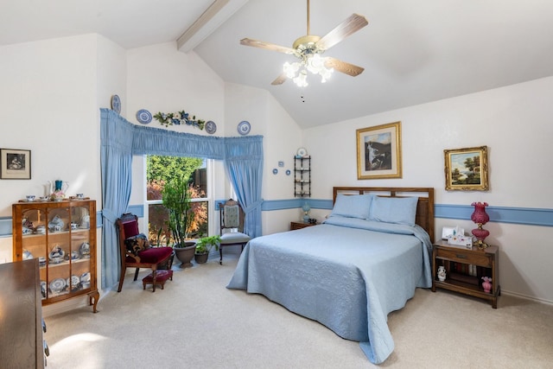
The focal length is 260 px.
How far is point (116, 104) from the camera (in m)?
3.453
